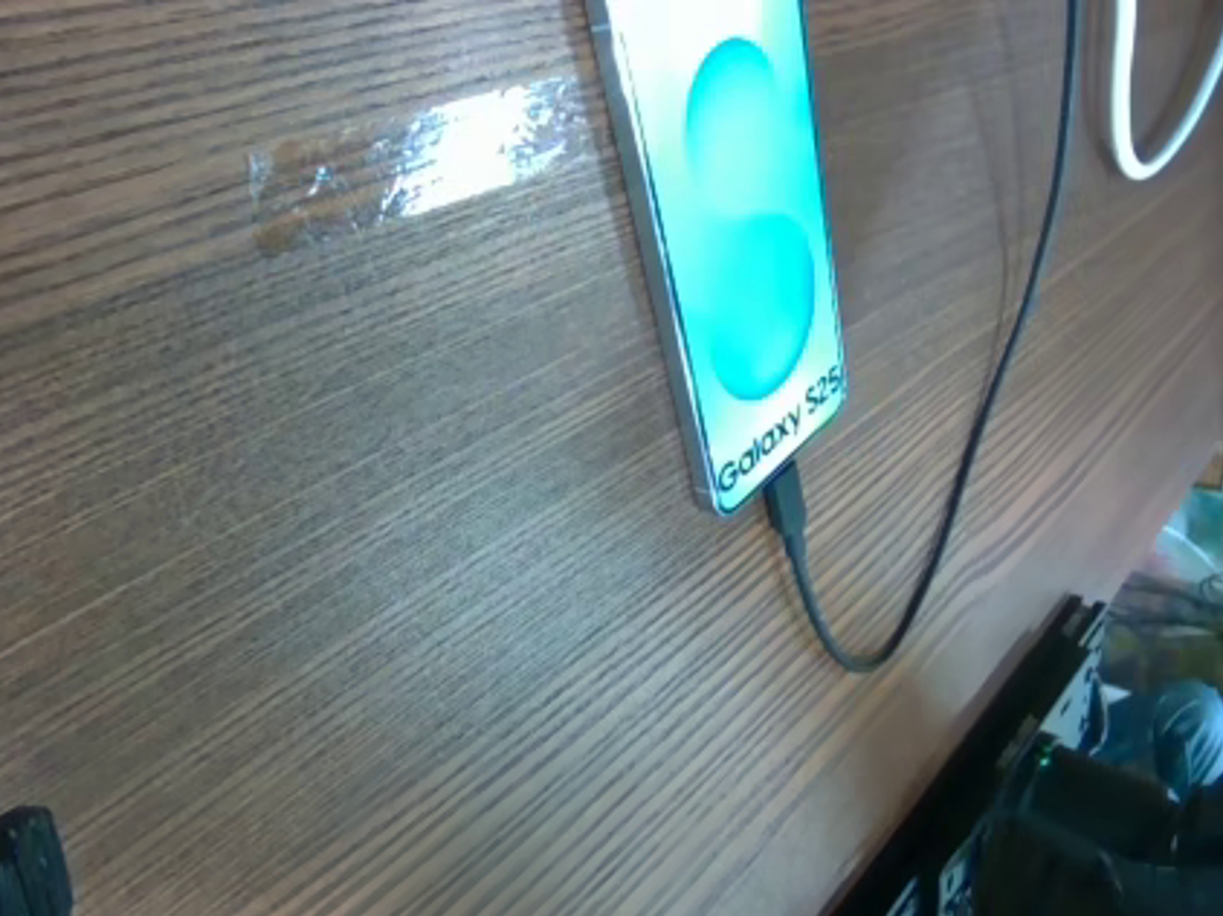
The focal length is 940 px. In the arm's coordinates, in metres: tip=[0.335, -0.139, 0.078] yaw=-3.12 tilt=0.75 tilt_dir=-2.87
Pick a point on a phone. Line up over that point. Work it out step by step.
Phone: pixel (708, 76)
Where the gripper would land: (156, 600)
Error right in the picture ≈ 0.139 m
Error up in the picture ≈ 0.099 m
Picture right, in the arm's axes = (cos(yaw), sin(yaw)) = (cos(-3.12), sin(-3.12)) = (-1.000, -0.022)
Picture up, in the arm's axes = (-sin(yaw), cos(yaw)) = (0.022, -1.000)
Move = error right · picture right + error up · picture up = 0.139 · (-1.000, -0.022) + 0.099 · (0.022, -1.000) = (-0.137, -0.102) m
Target = tip + move = (0.335, -0.139) + (-0.137, -0.102) = (0.198, -0.241) m
Length of the move = √((-0.137)² + (-0.102)²) = 0.171 m
Lined up already (within 0.02 m)? 0.171 ≥ 0.02, so no
